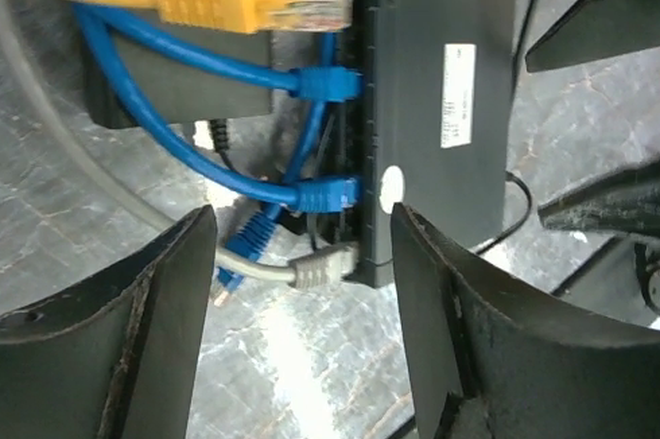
To separate the switch from the gripper, is it good advice to move the switch toward the camera image's left? Answer in JSON. Answer: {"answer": "no"}
To touch the yellow plug at (274,2), would the camera have to travel farther than the switch is from it? Answer in JSON. Answer: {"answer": "no"}
Split the photo with one vertical cut so the grey plug at (322,267) and the switch land in different parts: is the grey plug at (322,267) in the left or right part? Answer in JSON. Answer: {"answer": "left"}
